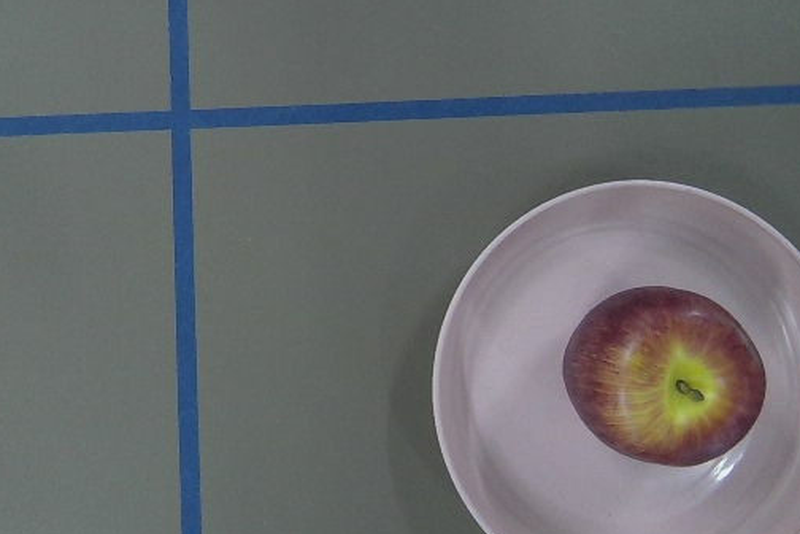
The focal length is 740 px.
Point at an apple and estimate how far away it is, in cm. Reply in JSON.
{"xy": [662, 369], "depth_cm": 30.5}
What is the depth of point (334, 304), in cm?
38.0
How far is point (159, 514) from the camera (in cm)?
37.4
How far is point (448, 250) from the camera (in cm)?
38.1
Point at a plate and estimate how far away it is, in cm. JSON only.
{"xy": [623, 531], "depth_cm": 36.5}
